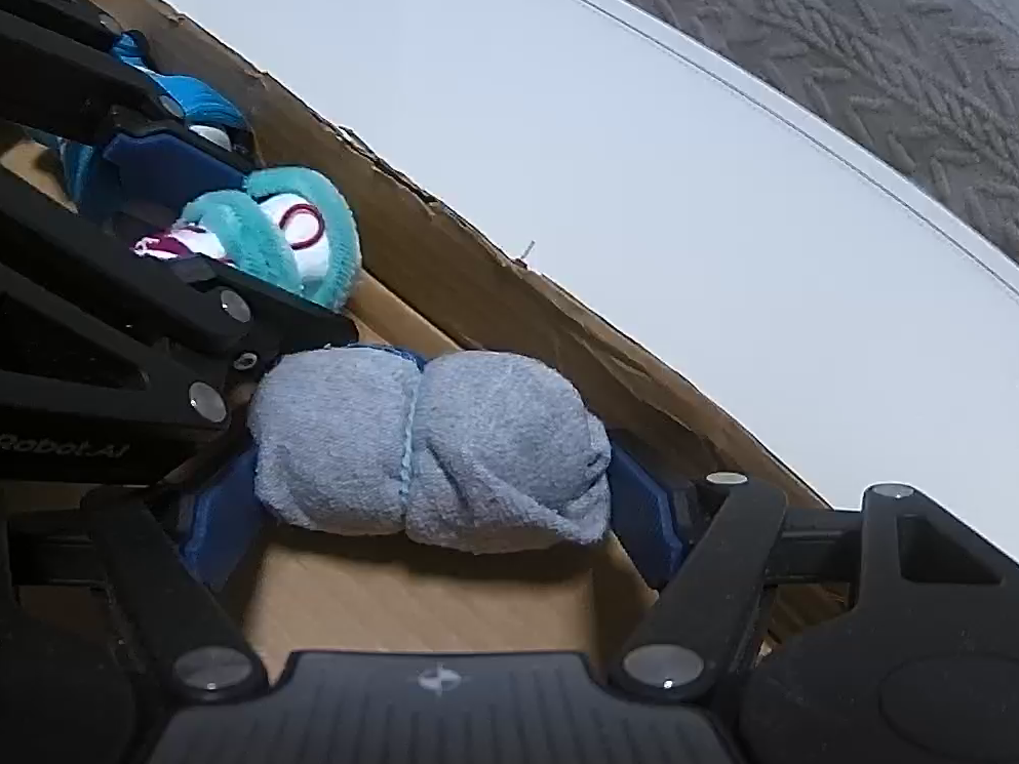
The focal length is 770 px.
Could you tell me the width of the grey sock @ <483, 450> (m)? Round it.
Maybe 0.03 m.
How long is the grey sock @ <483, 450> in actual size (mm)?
61 mm.
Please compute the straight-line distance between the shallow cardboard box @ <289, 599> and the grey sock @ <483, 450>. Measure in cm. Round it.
It's about 6 cm.
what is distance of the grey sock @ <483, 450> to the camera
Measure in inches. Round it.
Looks like 5 in.
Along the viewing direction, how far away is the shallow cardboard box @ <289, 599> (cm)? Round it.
Maybe 15 cm.
